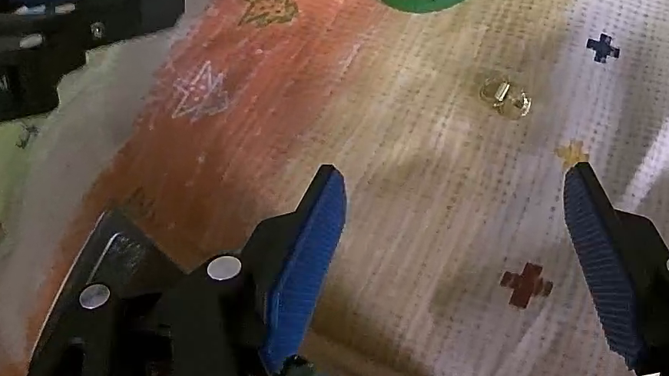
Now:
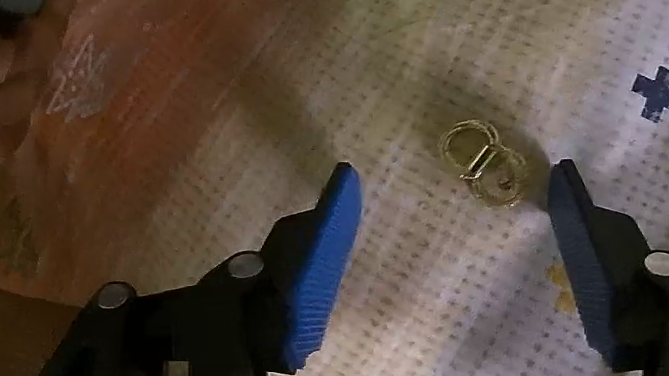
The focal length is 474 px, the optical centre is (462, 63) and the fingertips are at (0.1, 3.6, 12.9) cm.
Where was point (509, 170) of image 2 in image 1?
[521, 98]
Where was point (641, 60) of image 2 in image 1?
[590, 31]
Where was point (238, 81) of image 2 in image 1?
[341, 78]
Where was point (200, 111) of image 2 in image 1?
[315, 98]
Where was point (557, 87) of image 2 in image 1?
[543, 50]
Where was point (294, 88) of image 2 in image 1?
[383, 77]
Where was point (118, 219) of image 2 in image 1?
[254, 177]
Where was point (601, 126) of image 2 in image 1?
[572, 66]
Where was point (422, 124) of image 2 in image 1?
[465, 83]
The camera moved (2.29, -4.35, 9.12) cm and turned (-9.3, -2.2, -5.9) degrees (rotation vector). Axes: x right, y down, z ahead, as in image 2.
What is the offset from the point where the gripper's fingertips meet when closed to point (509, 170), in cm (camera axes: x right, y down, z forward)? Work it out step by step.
Same point in image 1: (521, 98)
Lens distortion: small
Without the rotation = (521, 98) rotated by (9.3, 2.2, 5.9) degrees = (540, 28)
Disparity in y = 28 − 170 = -142 px
Pixels from centre = 28 − 63 = -35 px
Depth = (focal length × move down − pixels from centre × move ahead) / disparity = (474 × (-4.35) − (-35) × 9.12) / (-142) = (-2061.9 − (-319.2)) / (-142) = -1742.7 / (-142) = 12.3 cm
Right of the camera = (x − centre x) × depth / focal length = (509 − 462) × 12.3 / 474 = 1.2 cm
Down from the camera = (y − centre y) × depth / focal length = (170 − 63) × 12.3 / 474 = 2.8 cm
Offset = (right, down, depth) − fingertips = (1.2, 2.8, 12.3) − (0.1, 3.6, 12.9) = (1.1, -0.8, -0.6) cm
Between the fingers? yes
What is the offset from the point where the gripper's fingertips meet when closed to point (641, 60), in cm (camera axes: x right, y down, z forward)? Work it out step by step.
Same point in image 1: (590, 31)
Lens distortion: small
Without the rotation = (590, 31) rotated by (9.3, 2.2, 5.9) degrees = (620, -34)
Disparity in y = -34 − 60 = -94 px
Pixels from centre = -34 − 63 = -97 px
Depth = (focal length × move down − pixels from centre × move ahead) / disparity = (474 × (-4.35) − (-97) × 9.12) / (-94) = (-2061.9 − (-884.64)) / (-94) = -1177.26 / (-94) = 12.5 cm
Right of the camera ≈ 5.0 cm
Down from the camera ≈ -0.1 cm
Offset = (right, down, depth) − fingertips = (5.0, -0.1, 12.5) − (0.1, 3.6, 12.9) = (4.9, -3.7, -0.4) cm
Between the fingers? no
